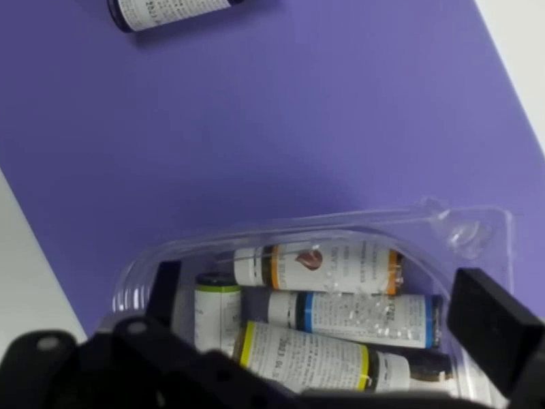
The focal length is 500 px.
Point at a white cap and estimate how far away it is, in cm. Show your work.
Location: (248, 275)
Edge pixels: (247, 248), (248, 285)
Size in the image = √((248 - 247)² + (285 - 248)²) = 37 px
Real size ≈ 1.9 cm
Depth = focal length × real size / size in the image = 500 × 1.9 / 37 = 25.7 cm
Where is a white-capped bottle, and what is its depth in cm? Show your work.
Location: (306, 360)
Edge pixels: (235, 348), (409, 385)
Size in the image = √((409 - 235)² + (385 - 348)²) = 178 px
Real size ≈ 8.0 cm
Depth = focal length × real size / size in the image = 500 × 8.0 / 178 = 22.5 cm
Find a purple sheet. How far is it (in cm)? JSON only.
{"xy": [319, 101], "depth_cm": 24.1}
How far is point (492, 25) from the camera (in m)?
0.21
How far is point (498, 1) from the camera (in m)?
0.21
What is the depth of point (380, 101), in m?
0.23
